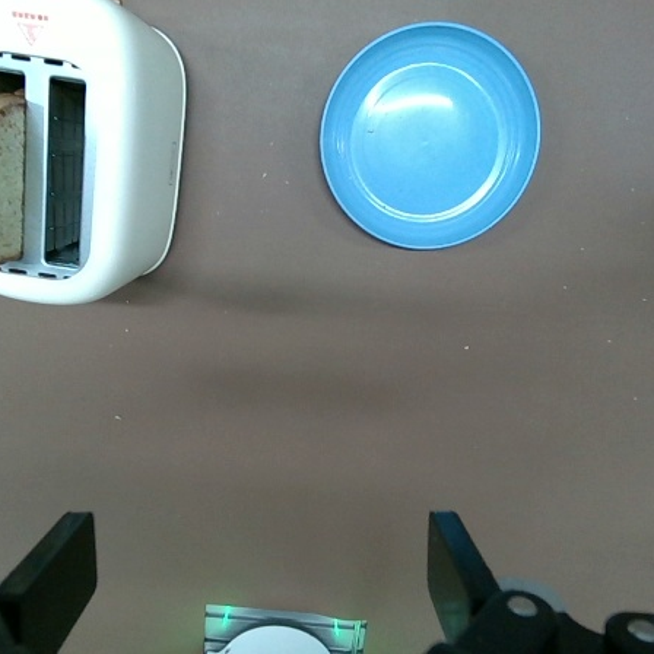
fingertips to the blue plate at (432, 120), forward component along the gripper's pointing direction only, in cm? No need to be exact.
Approx. 38 centimetres.

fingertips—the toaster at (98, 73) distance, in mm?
roughly 327 millimetres

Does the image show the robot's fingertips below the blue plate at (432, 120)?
Yes.

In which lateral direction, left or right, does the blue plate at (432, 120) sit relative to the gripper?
Going by the photo, right.

